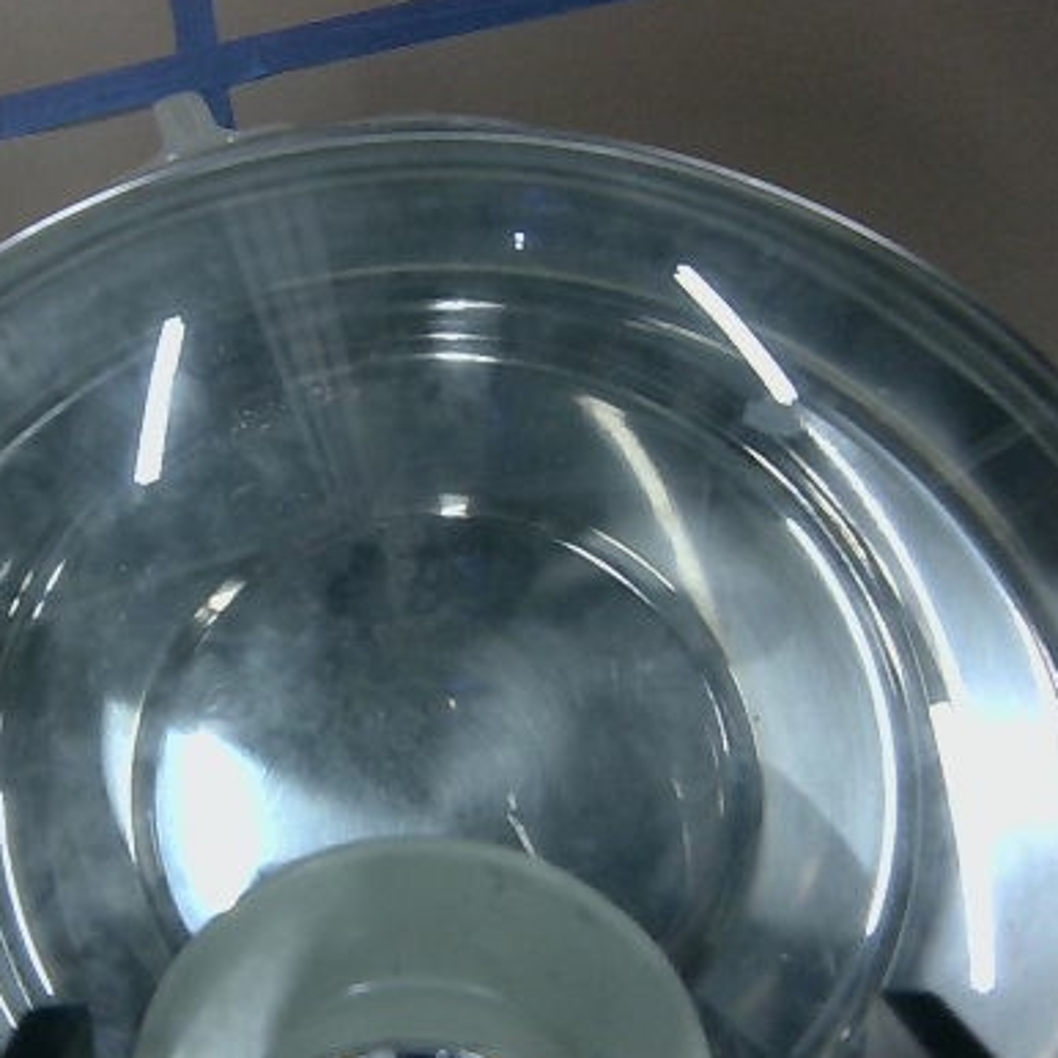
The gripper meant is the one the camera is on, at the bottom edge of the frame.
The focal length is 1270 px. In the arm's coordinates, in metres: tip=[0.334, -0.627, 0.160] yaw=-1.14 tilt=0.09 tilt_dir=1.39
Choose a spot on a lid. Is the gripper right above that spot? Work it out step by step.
Lid: pixel (549, 497)
Going straight down, the gripper lands at: (472, 1026)
Offset right in the picture ≈ 0.017 m
Offset up in the picture ≈ 0.067 m
Picture right, in the arm's axes = (cos(yaw), sin(yaw)) = (cos(-1.14), sin(-1.14)) = (0.418, -0.909)
Picture up, in the arm's axes = (-sin(yaw), cos(yaw)) = (0.909, 0.418)
Move = offset right * picture right + offset up * picture up = 0.017 * (0.418, -0.909) + 0.067 * (0.909, 0.418) = (0.068, 0.013) m
Target = tip + move = (0.334, -0.627) + (0.068, 0.013) = (0.402, -0.614) m
Length of the move = sqrt(0.068^2 + 0.013^2) = 0.069 m
Lined up (within 0.02 m)? 0.069 >= 0.02, so no
